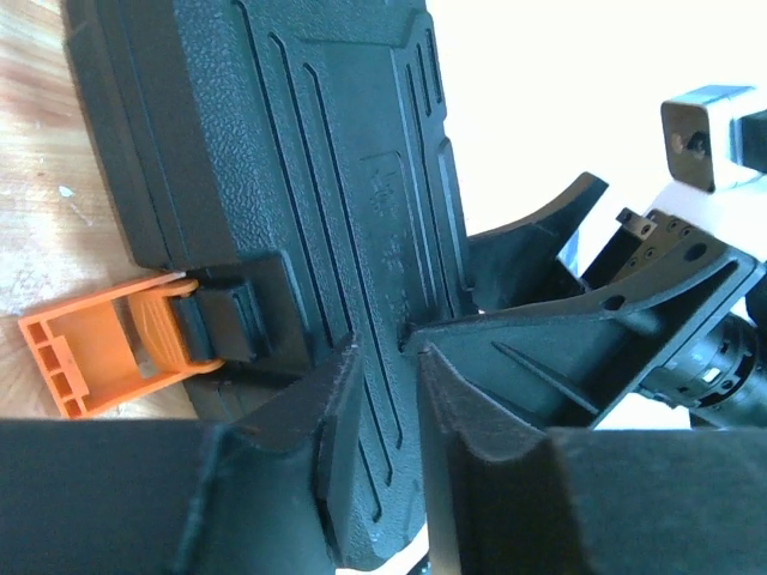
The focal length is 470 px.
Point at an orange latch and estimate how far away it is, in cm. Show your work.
Position in the image: (78, 342)
Edge pixels: (104, 290), (138, 395)
Apparent size = sqrt((138 - 104)^2 + (395 - 290)^2) = 110 px
Actual size ≈ 3.6 cm
Distance = focal length * actual size / apparent size = 470 * 3.6 / 110 = 15.4 cm
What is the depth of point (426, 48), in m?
0.202
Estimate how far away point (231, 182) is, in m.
0.128
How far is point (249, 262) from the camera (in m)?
0.142
